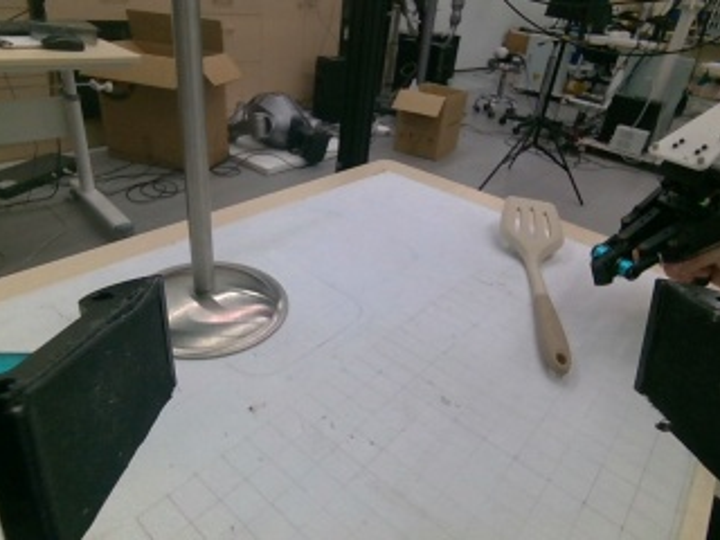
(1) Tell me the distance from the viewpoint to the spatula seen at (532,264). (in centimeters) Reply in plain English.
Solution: Close to 57.4 centimetres.
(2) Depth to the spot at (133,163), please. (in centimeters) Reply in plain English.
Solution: Maybe 230.9 centimetres.
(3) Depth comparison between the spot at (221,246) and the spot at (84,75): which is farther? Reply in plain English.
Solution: The spot at (84,75) sits farther back.
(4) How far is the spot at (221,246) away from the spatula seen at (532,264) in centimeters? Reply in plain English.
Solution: I'd say 35.9 centimetres.
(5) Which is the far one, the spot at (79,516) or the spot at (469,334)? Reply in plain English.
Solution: The spot at (469,334) is more distant.
